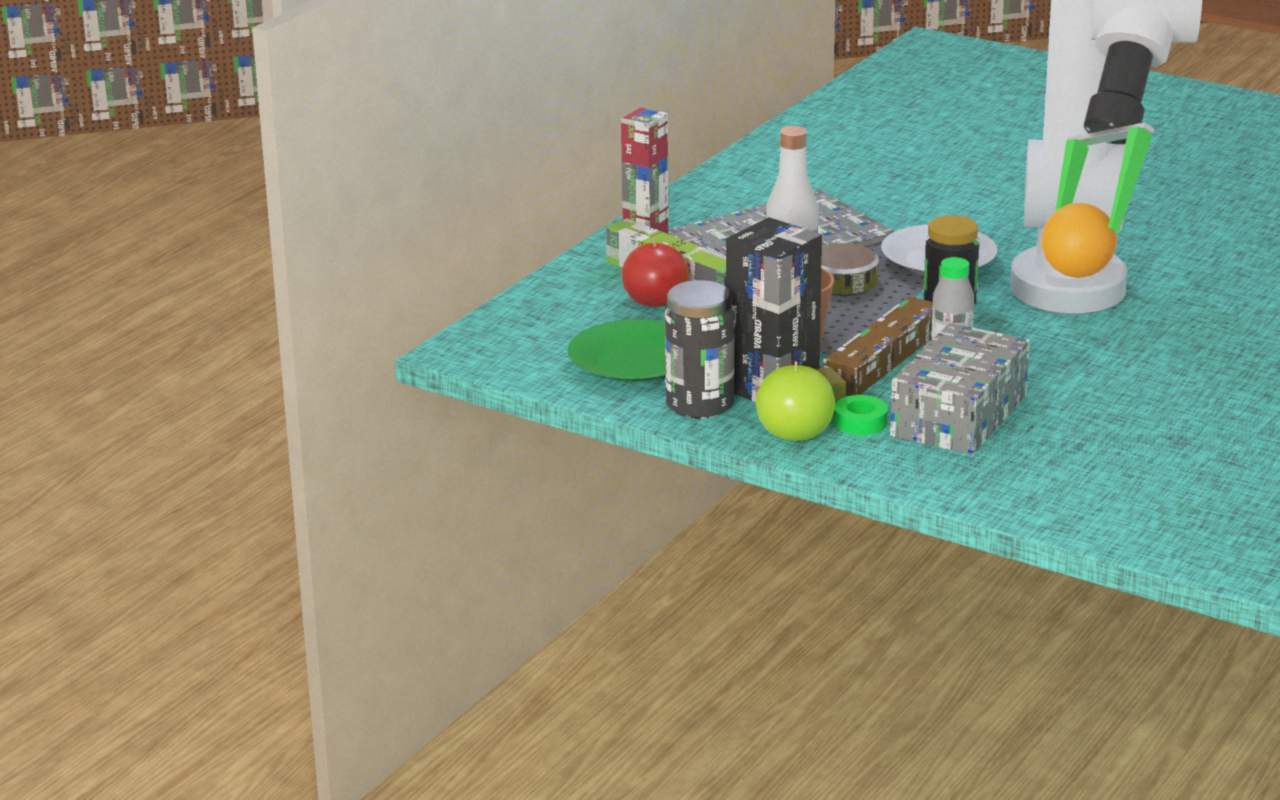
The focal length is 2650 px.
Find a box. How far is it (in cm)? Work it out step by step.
Location: (773, 300)
Edge pixels: (774, 219), (774, 369)
Apparent size = 369 - 219 = 150 px
True size ~ 16.4 cm
Distance from the camera = focal length * true size / apparent size = 2650 * 16.4 / 150 = 289.7 cm
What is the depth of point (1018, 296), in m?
3.145
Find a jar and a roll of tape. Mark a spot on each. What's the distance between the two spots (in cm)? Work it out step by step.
Jar: pixel (699, 349), depth ~ 285.0 cm
Roll of tape: pixel (861, 415), depth ~ 285.7 cm
Gap across the image ~ 18.9 cm
Depth gap = 285.7 - 285.0 = 0.7 cm
Distance = sqrt(gap across the image**2 + depth gap**2) = sqrt(18.9**2 + 0.7**2) = 18.9 cm
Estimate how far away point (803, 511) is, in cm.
411.6
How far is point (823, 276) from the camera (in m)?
3.039
